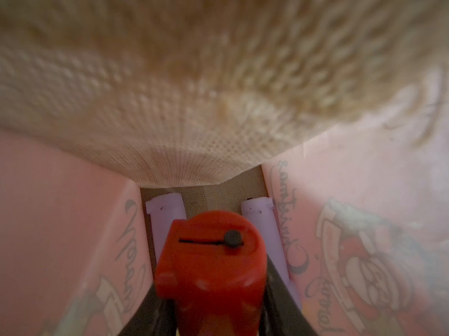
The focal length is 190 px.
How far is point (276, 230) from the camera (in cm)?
21.2
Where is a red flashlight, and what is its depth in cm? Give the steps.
Location: (210, 256)
Edge pixels: (155, 273), (266, 273)
Apparent size = 266 - 155 = 111 px
Real size ≈ 3.7 cm
Distance from the camera = focal length × real size / apparent size = 190 × 3.7 / 111 = 6.3 cm
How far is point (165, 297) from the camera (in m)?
0.06
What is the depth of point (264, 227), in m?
0.21
